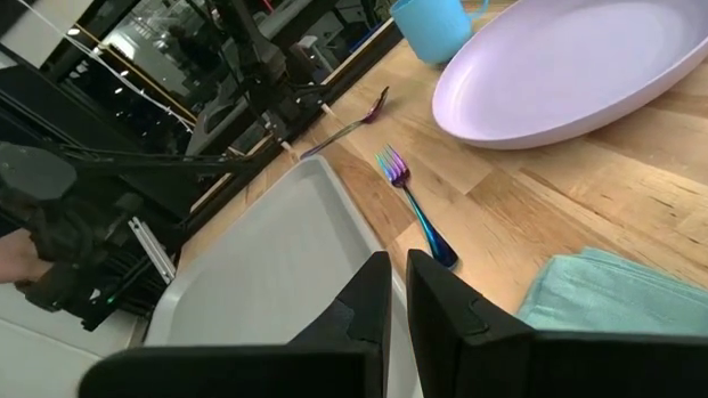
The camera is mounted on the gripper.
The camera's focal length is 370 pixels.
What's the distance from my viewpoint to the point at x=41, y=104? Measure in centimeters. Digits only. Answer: 233.2
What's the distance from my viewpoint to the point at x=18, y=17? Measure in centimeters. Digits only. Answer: 297.7
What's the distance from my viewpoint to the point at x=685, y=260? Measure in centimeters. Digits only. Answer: 18.9
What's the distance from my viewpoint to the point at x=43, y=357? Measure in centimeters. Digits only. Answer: 245.1
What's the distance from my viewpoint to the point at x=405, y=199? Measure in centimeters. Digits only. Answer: 38.2
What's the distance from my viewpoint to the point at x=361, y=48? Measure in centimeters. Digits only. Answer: 77.9
